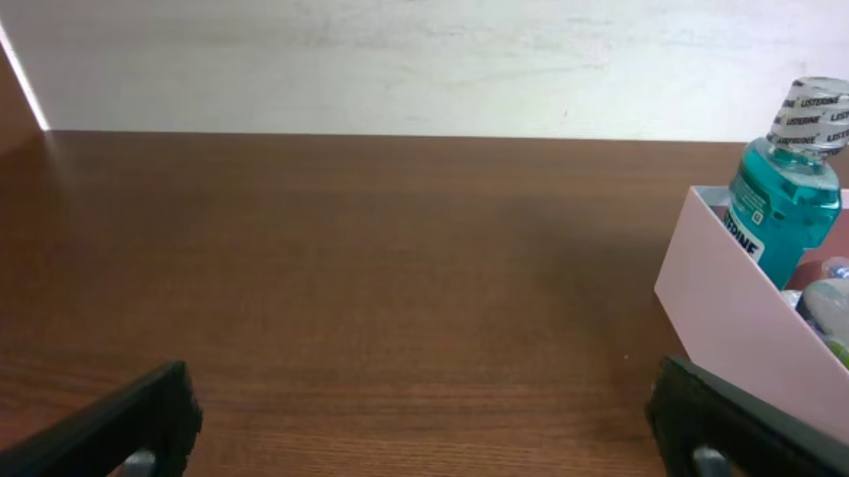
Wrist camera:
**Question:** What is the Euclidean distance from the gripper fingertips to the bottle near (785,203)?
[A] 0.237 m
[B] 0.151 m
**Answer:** A

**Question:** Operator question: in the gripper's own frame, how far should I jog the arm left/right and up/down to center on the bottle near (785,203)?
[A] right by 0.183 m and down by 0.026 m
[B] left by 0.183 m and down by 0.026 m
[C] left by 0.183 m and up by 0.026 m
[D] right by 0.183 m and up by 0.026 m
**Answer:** A

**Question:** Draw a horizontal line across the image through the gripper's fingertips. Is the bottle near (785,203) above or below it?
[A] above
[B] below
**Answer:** A

